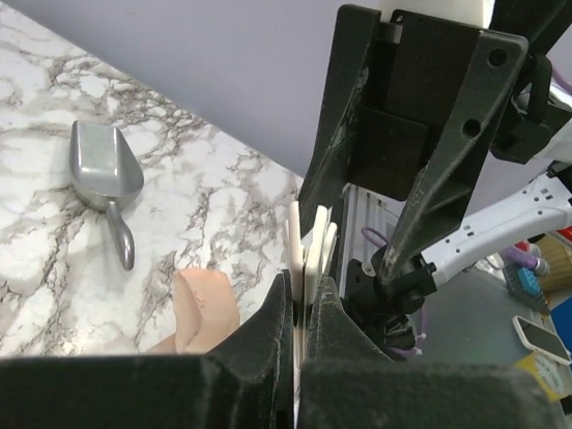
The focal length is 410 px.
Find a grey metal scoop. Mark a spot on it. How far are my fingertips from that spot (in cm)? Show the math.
Where the fingertips would meet: pixel (307, 287), depth: about 14.9 cm
Grey metal scoop: pixel (107, 173), depth: about 49.6 cm
Ahead = object depth - fingertip depth = 49.6 - 14.9 = 34.7 cm
Right of the fingertips: about -26.2 cm
Down from the fingertips: about -9.6 cm
Straight-line distance = sqrt(ahead^2 + right^2 + down^2) = sqrt(34.7^2 + (-26.2)^2 + (-9.6)^2) = 44.5 cm
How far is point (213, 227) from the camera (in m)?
0.57
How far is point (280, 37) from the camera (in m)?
0.66
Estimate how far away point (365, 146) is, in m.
0.24
